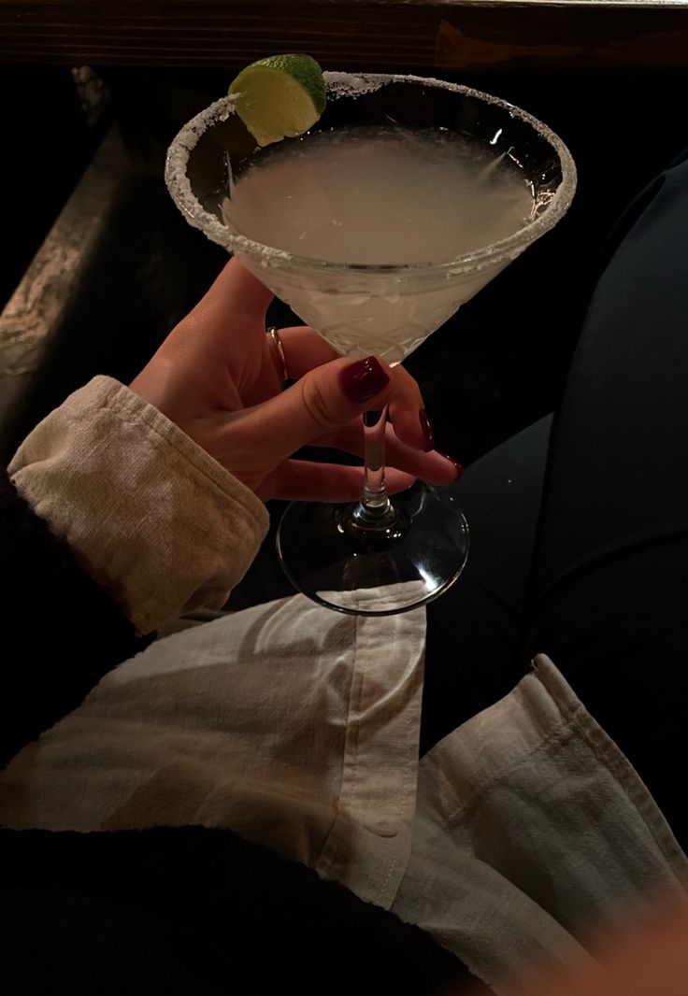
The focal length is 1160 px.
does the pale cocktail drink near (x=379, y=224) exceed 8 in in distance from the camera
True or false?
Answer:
true
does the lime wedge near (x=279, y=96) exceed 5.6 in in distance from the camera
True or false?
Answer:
true
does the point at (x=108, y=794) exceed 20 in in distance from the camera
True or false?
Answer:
false
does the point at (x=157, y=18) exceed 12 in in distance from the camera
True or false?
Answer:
true
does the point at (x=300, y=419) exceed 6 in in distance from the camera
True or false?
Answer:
true
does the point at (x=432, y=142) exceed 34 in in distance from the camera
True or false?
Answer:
false
